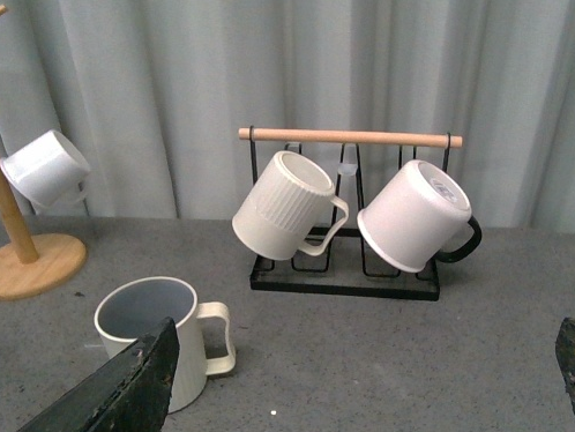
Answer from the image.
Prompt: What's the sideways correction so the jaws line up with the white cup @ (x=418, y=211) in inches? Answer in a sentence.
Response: Measured sideways from the fingers, the position of the white cup @ (x=418, y=211) is 3.4 inches right.

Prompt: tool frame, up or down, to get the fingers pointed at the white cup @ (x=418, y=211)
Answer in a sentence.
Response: For pointing at the white cup @ (x=418, y=211), the required vertical shift in the gripper's own frame is down.

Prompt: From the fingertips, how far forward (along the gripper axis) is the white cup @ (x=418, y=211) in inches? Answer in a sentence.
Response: Counting only the direction the gripper points, the white cup @ (x=418, y=211) is ahead of the jaw tips by 12.8 inches.

